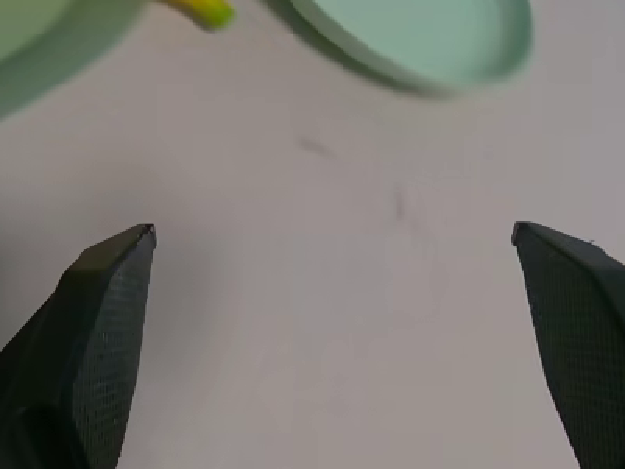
(1) depth of the surface at column 438, row 289 relative to the surface at column 239, row 416, how much more
Solution: 6 centimetres
(2) The surface at column 410, row 391 and the surface at column 318, row 444: distance?
Solution: 5 centimetres
(3) How far does the surface at column 536, row 63 lie from the point of view of this shot?
Solution: 39 centimetres
(4) What's the camera's distance to the surface at column 70, row 164?
Solution: 22 centimetres
(5) Work out how far the surface at column 318, row 444 is from the camera's viewpoint.
Solution: 23 centimetres
(6) In terms of distance to the camera, which is greater: the surface at column 410, row 391 or the surface at column 385, row 100?
Solution: the surface at column 385, row 100
(7) Please estimate how far the surface at column 70, row 164 lies from the surface at column 438, row 289.
Solution: 17 centimetres
